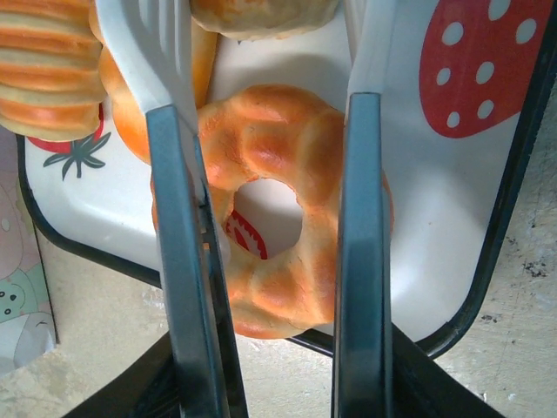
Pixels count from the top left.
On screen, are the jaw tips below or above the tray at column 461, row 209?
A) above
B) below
B) below
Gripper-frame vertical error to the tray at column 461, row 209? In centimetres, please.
Up: 1.3 cm.
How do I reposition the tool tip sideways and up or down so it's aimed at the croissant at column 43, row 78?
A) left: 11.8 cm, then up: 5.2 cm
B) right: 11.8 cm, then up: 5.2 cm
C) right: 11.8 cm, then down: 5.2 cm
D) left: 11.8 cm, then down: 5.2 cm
A) left: 11.8 cm, then up: 5.2 cm
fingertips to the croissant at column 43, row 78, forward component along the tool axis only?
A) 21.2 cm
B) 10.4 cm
B) 10.4 cm
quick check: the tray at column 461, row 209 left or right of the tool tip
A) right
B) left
A) right
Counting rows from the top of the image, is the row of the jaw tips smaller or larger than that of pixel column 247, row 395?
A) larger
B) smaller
B) smaller
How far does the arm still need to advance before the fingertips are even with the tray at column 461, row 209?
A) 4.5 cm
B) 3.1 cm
A) 4.5 cm
